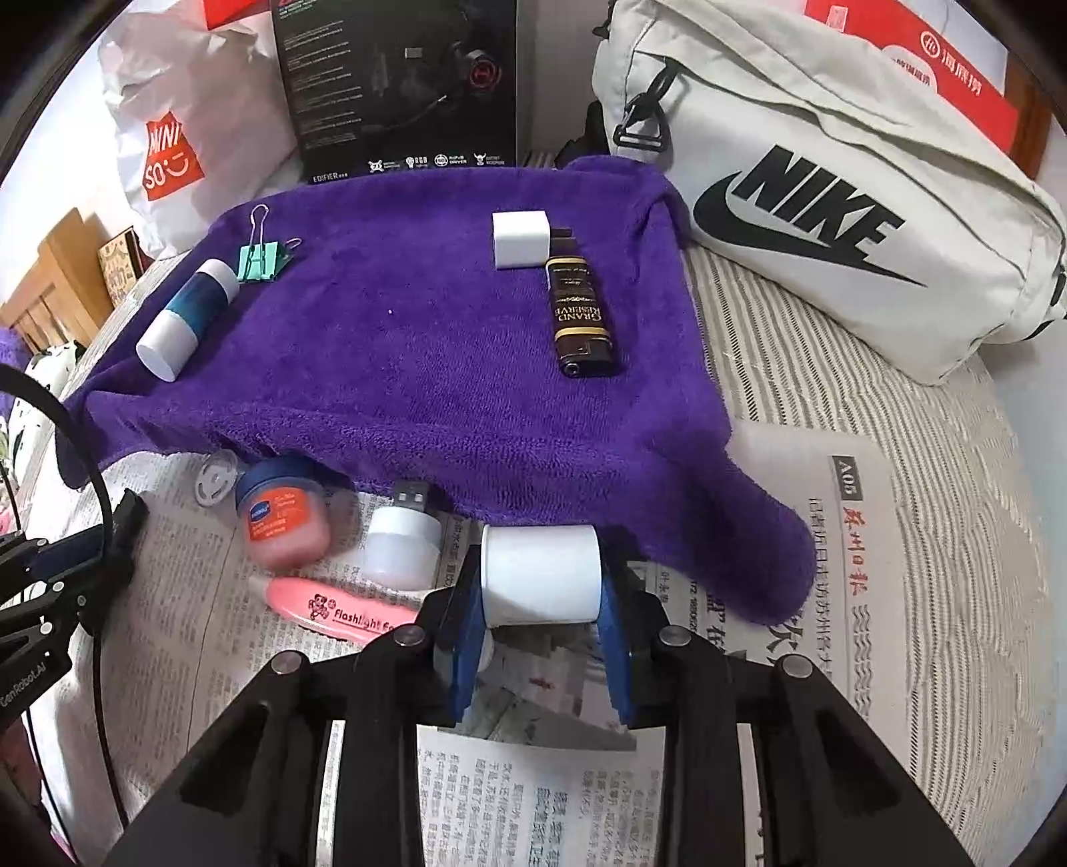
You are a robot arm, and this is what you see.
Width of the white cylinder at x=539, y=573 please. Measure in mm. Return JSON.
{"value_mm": 31}
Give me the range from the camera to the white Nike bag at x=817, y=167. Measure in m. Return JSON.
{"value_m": 0.137}
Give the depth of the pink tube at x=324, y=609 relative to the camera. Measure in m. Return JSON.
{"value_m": 0.107}
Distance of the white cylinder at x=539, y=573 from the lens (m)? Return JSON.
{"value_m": 0.101}
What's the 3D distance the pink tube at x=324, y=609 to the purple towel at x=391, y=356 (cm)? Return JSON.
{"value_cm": 11.0}
